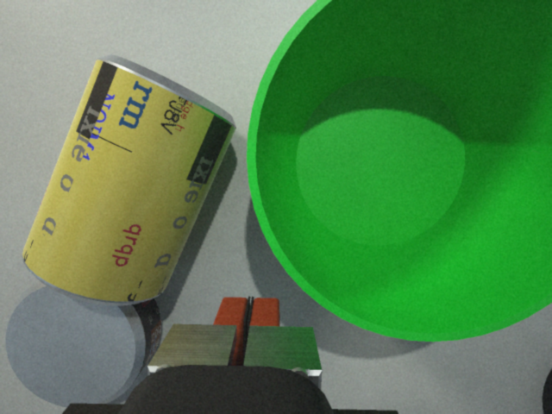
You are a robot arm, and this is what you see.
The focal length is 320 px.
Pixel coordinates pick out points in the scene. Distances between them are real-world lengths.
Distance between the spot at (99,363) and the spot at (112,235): 9.7 cm
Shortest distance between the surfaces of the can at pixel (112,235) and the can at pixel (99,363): 0.8 cm
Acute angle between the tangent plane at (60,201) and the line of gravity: 66°
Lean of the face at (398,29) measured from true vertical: 18°
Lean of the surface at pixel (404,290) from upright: 13°
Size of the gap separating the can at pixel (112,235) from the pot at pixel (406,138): 1.6 cm
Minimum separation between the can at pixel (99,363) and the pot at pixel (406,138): 10.0 cm
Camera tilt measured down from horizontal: 84°
